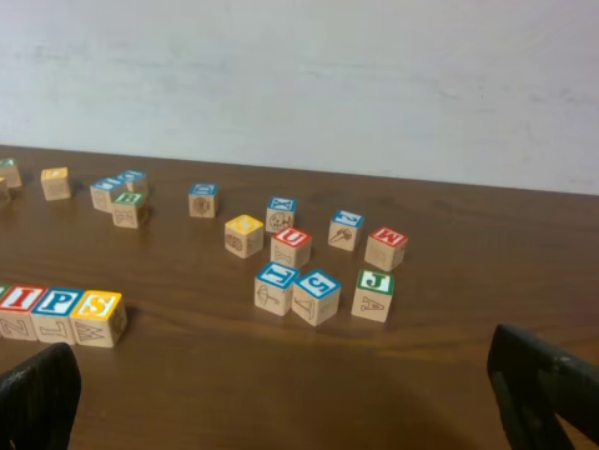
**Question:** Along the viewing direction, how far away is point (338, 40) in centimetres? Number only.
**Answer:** 54.0

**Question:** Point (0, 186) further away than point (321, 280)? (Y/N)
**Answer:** Y

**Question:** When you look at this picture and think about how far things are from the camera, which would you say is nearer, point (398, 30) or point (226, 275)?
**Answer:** point (226, 275)

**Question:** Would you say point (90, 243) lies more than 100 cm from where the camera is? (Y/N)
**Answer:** N

